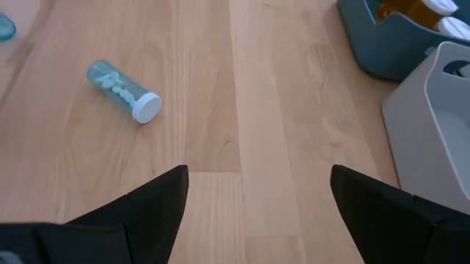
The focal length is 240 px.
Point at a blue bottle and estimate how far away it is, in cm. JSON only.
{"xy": [139, 101], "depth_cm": 18.4}
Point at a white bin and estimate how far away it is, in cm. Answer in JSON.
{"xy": [427, 106], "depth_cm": 21.3}
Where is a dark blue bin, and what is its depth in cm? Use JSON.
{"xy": [392, 43], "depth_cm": 25.6}
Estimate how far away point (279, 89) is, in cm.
25.8
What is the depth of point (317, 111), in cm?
25.5
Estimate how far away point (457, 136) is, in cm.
28.3
